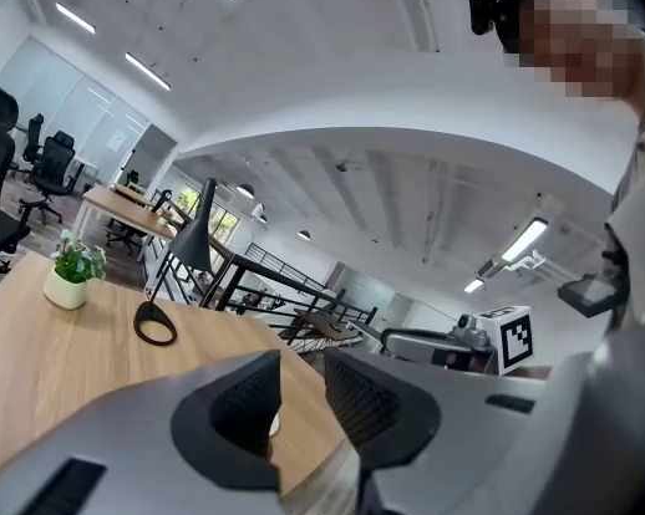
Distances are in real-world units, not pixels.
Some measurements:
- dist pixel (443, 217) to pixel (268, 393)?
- approx. 4.12m
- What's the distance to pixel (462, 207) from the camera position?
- approx. 2.81m
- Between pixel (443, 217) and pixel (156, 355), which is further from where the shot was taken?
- pixel (443, 217)
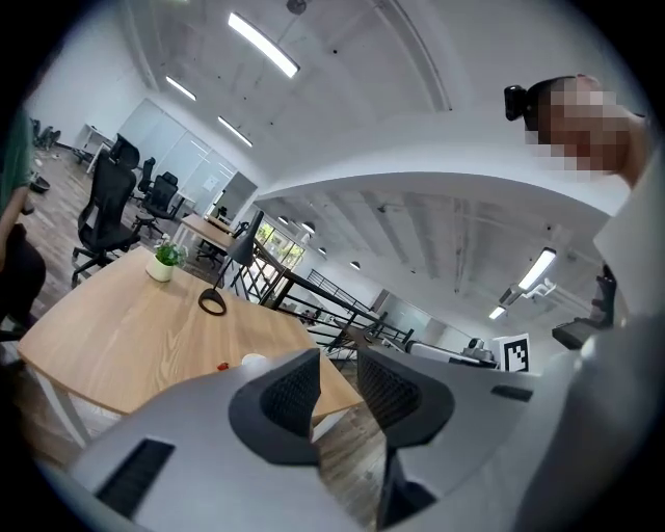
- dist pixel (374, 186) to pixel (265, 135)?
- approx. 4.42m
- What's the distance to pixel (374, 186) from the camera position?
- approx. 1.38m
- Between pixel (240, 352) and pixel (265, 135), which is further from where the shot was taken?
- pixel (265, 135)
